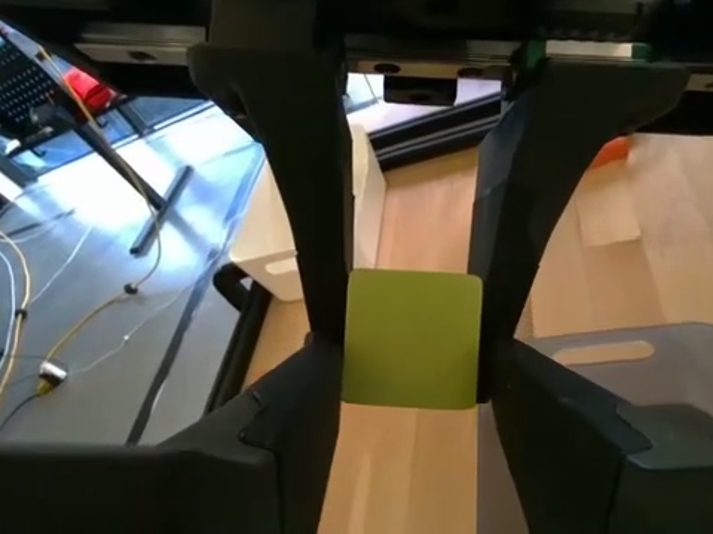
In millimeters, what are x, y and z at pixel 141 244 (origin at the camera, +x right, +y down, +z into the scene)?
(-1354, -145, 3083)

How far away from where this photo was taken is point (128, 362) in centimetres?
228.0

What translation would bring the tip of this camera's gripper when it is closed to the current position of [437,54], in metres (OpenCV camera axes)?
(0.006, -0.072, 0.008)

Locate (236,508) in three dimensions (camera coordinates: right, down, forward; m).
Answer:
(-0.011, 0.023, 0.046)

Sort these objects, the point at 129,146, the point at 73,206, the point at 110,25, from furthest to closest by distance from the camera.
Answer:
1. the point at 129,146
2. the point at 73,206
3. the point at 110,25

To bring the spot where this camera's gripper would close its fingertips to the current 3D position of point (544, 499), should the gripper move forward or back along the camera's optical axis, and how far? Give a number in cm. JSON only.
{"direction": "back", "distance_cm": 3.2}

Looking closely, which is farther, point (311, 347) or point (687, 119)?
point (687, 119)

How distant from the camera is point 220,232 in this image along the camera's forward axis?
2.731 m

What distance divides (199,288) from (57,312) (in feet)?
4.083

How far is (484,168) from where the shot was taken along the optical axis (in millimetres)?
127

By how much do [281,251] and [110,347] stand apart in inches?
91.16

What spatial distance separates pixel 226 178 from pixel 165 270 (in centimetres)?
79.6

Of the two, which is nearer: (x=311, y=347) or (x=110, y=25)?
(x=311, y=347)

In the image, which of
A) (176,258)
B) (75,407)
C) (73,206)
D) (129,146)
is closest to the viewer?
(75,407)

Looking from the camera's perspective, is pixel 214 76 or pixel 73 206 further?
pixel 73 206

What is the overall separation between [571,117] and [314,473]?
0.298 feet

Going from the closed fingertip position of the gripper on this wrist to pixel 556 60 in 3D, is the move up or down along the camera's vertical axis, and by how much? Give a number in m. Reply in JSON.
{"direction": "up", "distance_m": 0.065}

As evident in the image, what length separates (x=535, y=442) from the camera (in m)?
0.079

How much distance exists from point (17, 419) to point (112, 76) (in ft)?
9.468

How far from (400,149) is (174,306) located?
2.057 meters

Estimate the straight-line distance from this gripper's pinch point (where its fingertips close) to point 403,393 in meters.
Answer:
0.009

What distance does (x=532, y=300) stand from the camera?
1.319ft

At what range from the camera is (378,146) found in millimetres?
653

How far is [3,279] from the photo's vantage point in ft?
12.483

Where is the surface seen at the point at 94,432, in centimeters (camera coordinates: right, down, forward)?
(-110.1, 69.7, 204.1)

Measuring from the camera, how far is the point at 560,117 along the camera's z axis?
10.6 centimetres

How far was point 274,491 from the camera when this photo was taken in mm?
57
